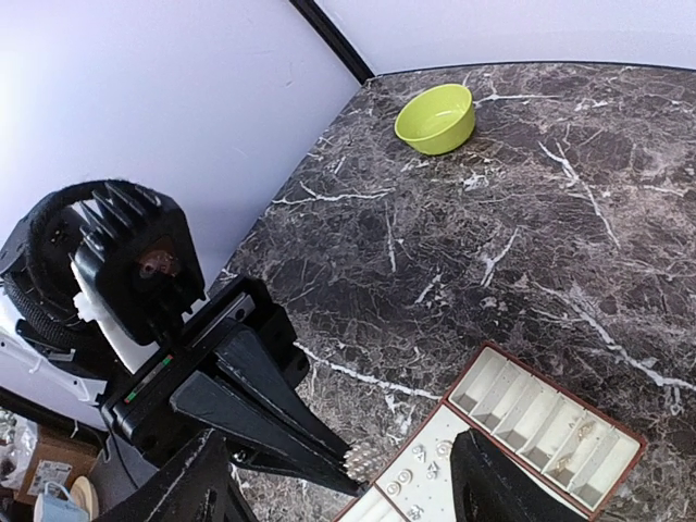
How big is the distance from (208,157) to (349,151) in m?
0.27

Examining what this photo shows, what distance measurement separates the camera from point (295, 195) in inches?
25.88

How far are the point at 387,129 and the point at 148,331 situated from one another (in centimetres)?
54.6

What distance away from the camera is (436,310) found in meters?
0.35

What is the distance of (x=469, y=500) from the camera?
8.1 cm

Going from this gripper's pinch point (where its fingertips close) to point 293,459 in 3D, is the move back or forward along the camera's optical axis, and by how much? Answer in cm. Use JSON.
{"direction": "forward", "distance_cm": 2.7}

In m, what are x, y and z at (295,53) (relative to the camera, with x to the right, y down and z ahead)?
(-0.089, -0.436, 0.697)

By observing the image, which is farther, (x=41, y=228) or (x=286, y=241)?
(x=286, y=241)

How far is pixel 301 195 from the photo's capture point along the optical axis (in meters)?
0.64

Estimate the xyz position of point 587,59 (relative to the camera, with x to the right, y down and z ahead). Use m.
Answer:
(0.363, -0.294, 0.401)

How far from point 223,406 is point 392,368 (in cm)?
24.6

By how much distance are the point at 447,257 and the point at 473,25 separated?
1.319 feet

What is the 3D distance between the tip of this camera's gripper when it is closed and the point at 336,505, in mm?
272

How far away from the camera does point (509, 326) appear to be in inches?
11.74

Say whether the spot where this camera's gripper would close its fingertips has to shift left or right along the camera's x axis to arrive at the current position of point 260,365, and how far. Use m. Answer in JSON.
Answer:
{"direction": "left", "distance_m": 0.031}

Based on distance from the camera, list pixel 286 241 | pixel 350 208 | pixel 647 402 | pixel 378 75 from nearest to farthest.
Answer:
1. pixel 647 402
2. pixel 350 208
3. pixel 286 241
4. pixel 378 75

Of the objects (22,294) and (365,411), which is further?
(365,411)

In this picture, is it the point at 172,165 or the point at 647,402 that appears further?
the point at 172,165

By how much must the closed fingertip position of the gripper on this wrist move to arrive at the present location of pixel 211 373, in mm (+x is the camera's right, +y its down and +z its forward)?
(-52, -6, 49)

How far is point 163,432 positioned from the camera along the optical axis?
131mm

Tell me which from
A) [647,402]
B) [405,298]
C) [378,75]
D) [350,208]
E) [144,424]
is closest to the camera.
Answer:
[144,424]

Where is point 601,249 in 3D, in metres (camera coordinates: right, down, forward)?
(0.233, -0.011, 0.272)

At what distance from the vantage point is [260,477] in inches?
14.57

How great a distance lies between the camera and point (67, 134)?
0.49 meters

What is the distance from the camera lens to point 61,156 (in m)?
0.50

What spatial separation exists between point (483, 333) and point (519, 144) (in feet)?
0.77

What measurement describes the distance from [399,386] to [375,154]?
367mm
